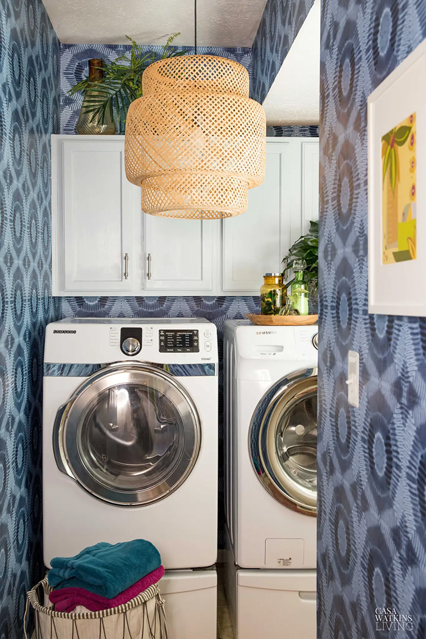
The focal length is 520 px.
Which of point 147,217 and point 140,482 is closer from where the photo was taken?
point 140,482

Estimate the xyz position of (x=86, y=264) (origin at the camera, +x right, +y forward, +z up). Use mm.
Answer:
(-645, 2652, 280)

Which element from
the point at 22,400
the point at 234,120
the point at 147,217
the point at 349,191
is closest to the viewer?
the point at 349,191

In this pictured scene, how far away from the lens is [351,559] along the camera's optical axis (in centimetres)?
112

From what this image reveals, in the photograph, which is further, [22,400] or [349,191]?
[22,400]

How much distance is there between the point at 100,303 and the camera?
2.96 meters

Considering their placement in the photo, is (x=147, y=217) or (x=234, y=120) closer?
(x=234, y=120)

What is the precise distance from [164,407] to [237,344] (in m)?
0.41

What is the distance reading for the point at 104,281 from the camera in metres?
2.66

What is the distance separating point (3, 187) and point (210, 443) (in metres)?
1.31

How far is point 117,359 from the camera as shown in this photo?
7.24 ft

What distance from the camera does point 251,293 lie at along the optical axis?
8.98 feet

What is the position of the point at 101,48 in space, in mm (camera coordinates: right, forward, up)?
(-624, 2916, 1516)

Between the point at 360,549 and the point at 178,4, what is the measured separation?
8.06ft

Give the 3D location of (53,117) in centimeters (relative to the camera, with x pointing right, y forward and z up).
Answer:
(-83, 273, 106)

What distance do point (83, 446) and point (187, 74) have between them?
1499 millimetres

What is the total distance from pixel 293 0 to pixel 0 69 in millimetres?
1092

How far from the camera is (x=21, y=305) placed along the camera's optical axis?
217cm

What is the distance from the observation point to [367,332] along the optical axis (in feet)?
3.37

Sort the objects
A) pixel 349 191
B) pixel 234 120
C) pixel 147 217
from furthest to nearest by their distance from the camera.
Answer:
pixel 147 217 → pixel 234 120 → pixel 349 191

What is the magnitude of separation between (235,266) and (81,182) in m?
0.88

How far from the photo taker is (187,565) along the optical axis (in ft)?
7.25

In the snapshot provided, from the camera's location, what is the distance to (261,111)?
1604 millimetres
